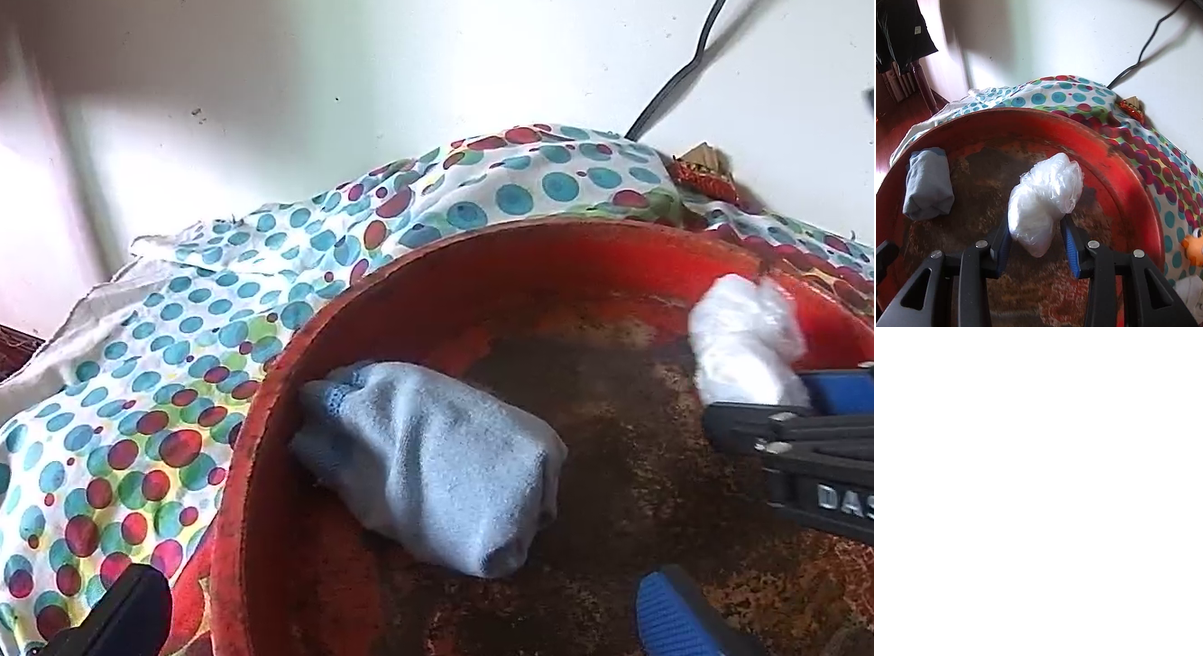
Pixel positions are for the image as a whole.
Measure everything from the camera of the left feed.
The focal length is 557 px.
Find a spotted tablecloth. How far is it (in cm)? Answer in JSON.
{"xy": [119, 428], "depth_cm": 34.0}
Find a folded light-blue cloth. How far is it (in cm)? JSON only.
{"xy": [433, 465], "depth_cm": 15.5}
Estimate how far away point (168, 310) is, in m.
0.501
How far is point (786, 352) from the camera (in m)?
0.170
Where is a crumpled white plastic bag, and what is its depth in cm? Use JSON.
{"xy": [744, 347], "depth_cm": 16.8}
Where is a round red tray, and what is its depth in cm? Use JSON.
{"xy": [261, 447], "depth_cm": 16.0}
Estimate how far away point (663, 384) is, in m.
0.233
